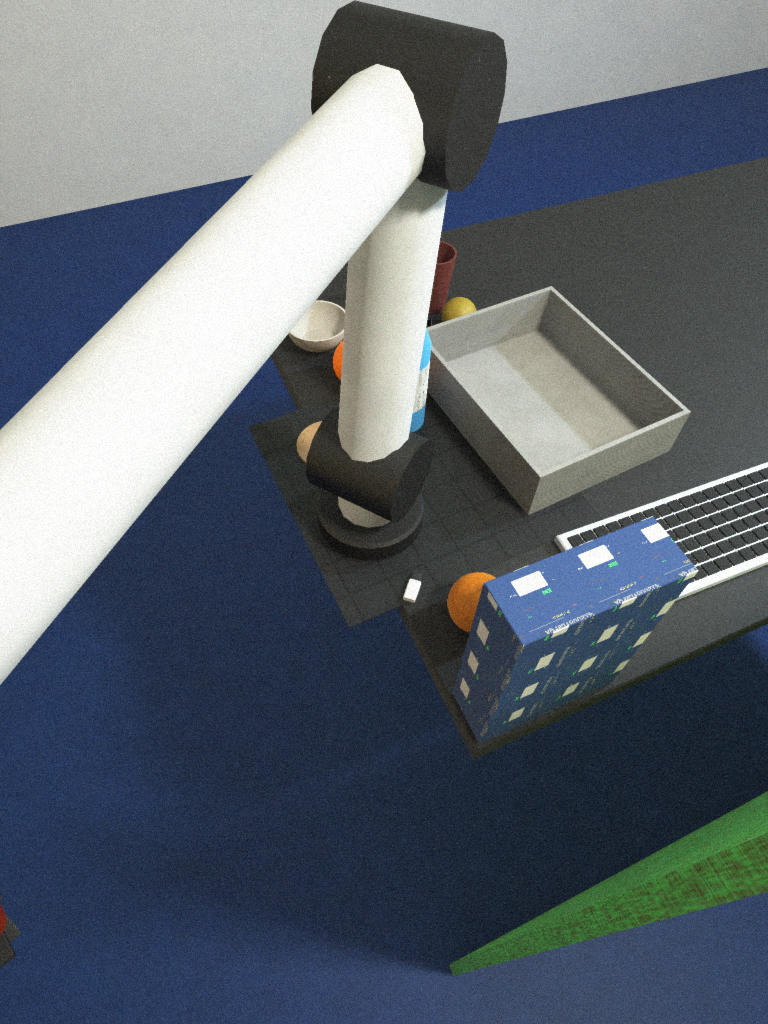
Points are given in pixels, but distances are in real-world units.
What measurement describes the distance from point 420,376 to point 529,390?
0.720 ft

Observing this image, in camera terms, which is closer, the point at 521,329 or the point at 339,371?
the point at 339,371

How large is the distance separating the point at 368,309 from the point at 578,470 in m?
0.39

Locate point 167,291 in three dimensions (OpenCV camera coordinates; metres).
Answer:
(-0.119, -0.121, 0.365)

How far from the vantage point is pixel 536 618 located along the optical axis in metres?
0.52

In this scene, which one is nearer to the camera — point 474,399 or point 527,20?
point 474,399

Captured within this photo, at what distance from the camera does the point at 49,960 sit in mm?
1338

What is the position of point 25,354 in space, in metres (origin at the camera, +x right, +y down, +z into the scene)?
(-1.296, -0.569, 2.402)

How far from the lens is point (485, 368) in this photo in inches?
40.87

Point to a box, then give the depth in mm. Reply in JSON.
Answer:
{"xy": [566, 625], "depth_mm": 515}

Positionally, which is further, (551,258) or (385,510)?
(551,258)

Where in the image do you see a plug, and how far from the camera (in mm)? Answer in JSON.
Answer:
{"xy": [413, 587], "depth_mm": 798}

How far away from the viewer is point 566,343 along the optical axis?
105.2cm

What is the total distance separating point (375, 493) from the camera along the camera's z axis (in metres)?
0.73

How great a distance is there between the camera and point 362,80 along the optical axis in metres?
0.46

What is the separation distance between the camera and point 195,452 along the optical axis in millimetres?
2143

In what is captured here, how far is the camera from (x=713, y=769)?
1.59m

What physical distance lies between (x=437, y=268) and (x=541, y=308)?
0.18m

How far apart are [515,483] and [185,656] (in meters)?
1.18
